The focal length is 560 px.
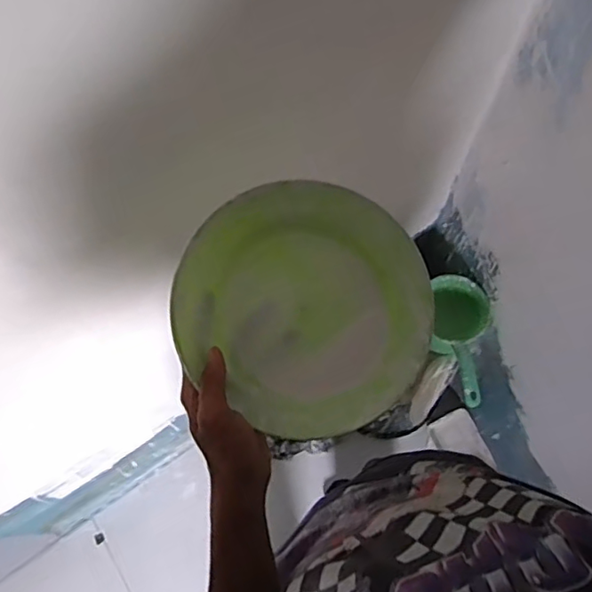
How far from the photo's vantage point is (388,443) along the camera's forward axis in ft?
4.90

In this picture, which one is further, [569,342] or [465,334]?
[465,334]

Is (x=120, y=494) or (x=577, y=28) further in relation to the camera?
(x=120, y=494)

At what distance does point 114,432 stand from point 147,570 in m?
0.51

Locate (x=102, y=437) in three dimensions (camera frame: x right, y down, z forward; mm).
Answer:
(-386, 284, 1156)

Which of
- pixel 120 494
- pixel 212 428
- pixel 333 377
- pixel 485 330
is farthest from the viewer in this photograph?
pixel 120 494

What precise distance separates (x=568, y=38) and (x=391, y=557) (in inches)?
24.57

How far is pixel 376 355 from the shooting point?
49.0 cm

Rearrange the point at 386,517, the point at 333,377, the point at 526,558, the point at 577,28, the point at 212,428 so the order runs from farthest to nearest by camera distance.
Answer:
1. the point at 577,28
2. the point at 333,377
3. the point at 212,428
4. the point at 386,517
5. the point at 526,558

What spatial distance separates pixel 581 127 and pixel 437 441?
1003mm

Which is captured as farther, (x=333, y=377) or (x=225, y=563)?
(x=333, y=377)

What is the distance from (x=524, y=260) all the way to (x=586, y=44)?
1.321 ft

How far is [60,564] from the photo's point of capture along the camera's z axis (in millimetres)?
1482

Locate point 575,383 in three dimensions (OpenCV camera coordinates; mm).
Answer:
(491, 154, 954)

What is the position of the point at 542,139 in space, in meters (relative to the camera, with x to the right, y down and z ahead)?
(0.352, -0.224, 0.765)

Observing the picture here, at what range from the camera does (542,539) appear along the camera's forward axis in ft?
0.84

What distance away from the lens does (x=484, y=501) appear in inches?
13.86

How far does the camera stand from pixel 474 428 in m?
1.47

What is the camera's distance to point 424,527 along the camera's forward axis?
13.27 inches

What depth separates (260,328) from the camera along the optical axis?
19.48 inches

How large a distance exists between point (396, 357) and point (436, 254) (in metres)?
0.81

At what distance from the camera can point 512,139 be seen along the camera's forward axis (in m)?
0.83

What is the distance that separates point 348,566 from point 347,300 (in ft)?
0.74
